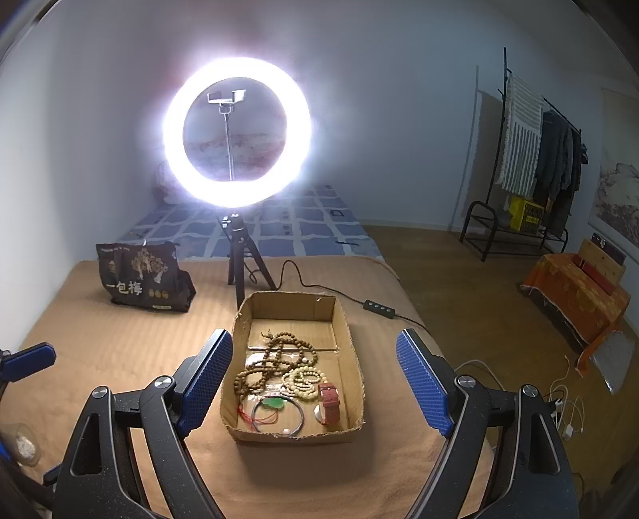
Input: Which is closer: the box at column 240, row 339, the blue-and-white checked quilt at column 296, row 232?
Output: box
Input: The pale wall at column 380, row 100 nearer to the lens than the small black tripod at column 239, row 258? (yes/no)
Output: No.
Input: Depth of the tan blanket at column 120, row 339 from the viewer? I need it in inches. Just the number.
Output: 14.1
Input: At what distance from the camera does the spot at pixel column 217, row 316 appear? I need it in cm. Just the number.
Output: 46.2
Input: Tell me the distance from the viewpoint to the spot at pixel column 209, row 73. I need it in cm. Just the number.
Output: 27.2
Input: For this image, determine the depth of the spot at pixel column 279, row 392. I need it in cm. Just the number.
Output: 32.4
